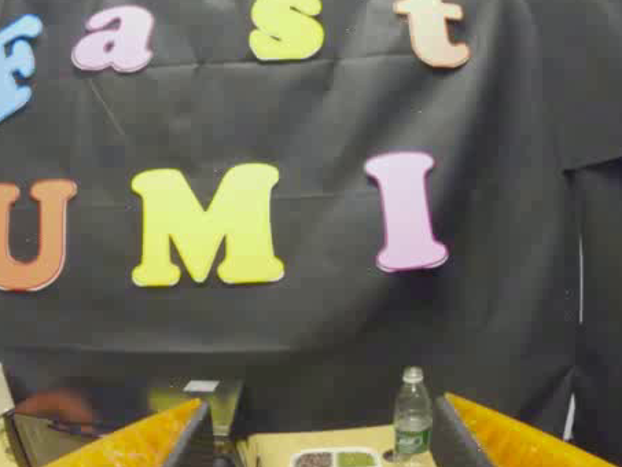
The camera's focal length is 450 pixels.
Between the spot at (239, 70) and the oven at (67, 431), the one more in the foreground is the oven at (67, 431).
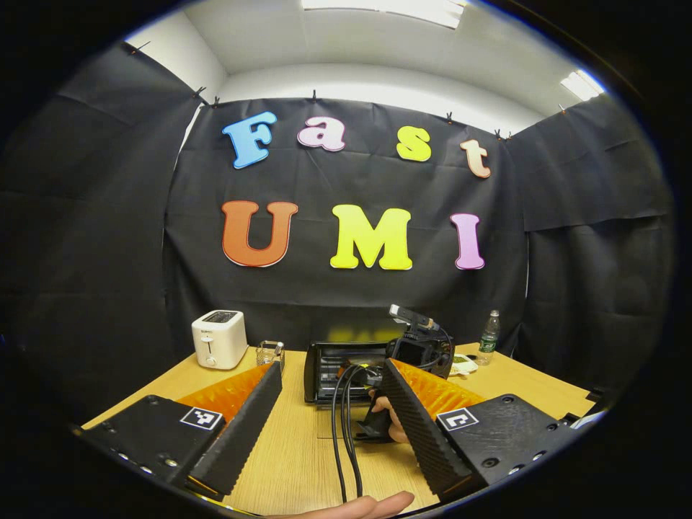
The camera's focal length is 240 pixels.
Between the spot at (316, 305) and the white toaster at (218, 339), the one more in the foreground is the white toaster at (218, 339).
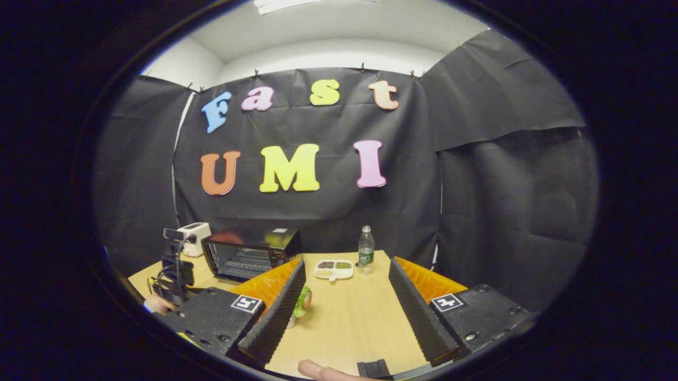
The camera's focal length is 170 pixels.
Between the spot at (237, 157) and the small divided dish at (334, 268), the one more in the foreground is the small divided dish at (334, 268).
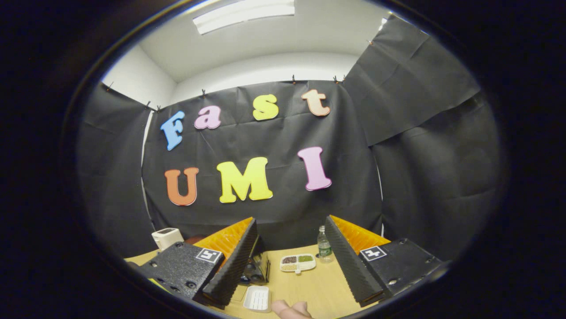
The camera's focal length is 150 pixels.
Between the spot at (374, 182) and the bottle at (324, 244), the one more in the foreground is the bottle at (324, 244).
